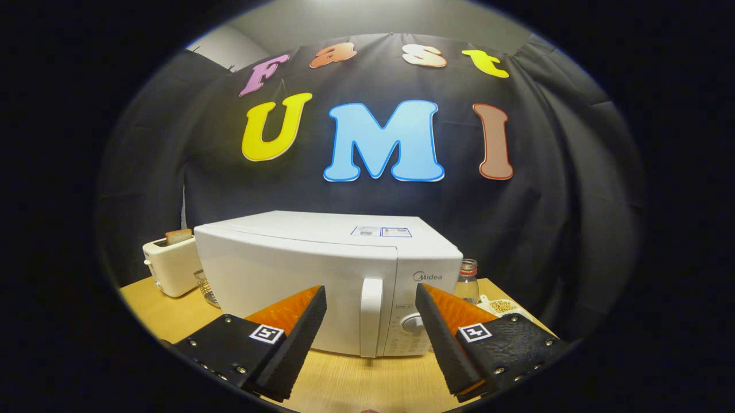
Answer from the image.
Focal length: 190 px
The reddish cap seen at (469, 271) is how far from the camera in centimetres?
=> 20.7 centimeters
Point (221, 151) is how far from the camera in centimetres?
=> 58.2 centimeters
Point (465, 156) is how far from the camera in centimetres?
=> 48.6 centimeters
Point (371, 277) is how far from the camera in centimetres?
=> 17.8 centimeters
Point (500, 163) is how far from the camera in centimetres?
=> 47.4 centimeters
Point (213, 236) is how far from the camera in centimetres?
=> 18.8 centimeters
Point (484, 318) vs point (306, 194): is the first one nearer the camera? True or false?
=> true
